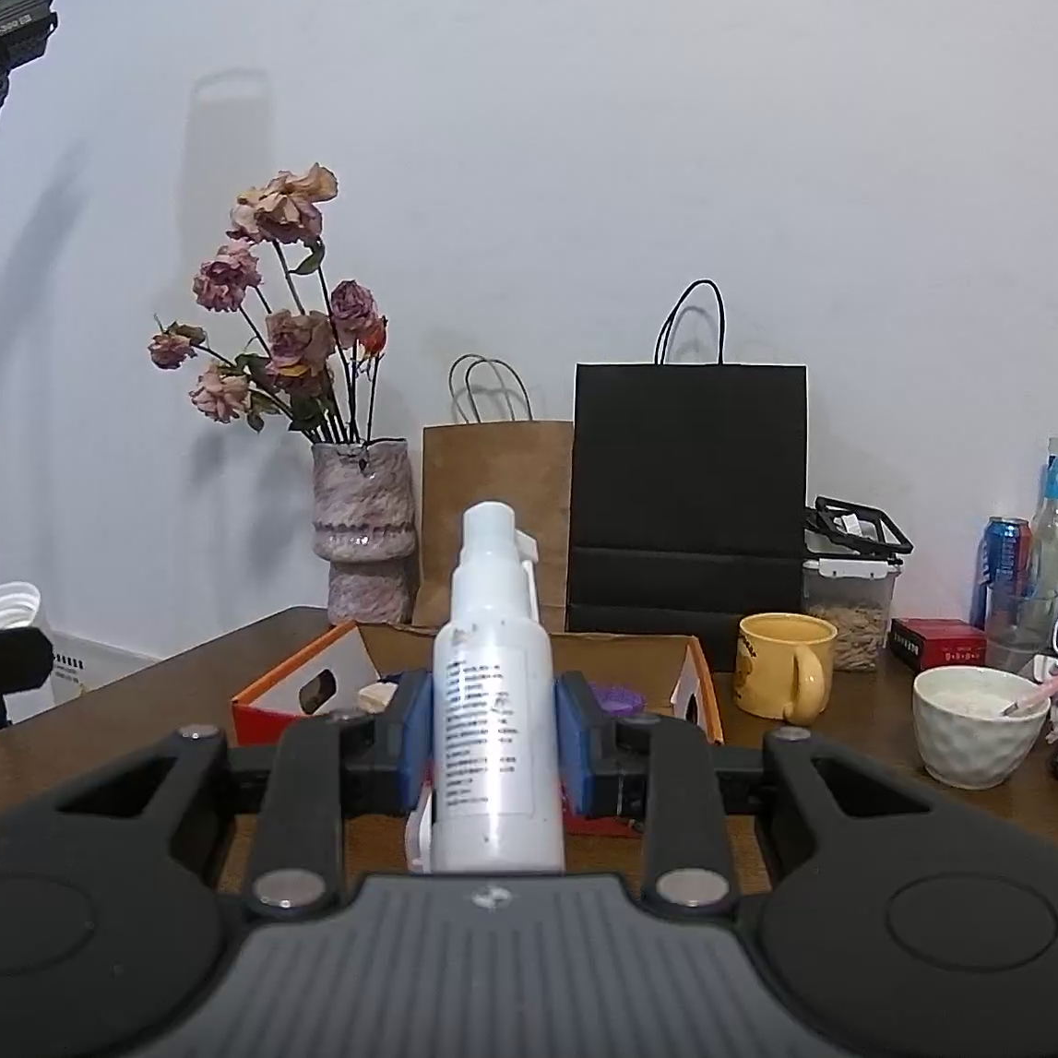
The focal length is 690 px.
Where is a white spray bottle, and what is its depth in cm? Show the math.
Location: (493, 689)
Opposite edges: (433, 686), (553, 686)
Apparent size = 553 - 433 = 120 px
Actual size ~ 2.4 cm
Distance from the camera = focal length * actual size / apparent size = 690 * 2.4 / 120 = 13.8 cm
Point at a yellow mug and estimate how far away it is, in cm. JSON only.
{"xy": [783, 665], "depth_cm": 54.9}
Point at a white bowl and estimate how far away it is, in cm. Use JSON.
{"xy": [976, 725], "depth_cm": 37.4}
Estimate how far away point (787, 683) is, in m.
0.55
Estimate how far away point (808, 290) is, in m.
0.71
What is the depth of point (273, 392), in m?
0.84
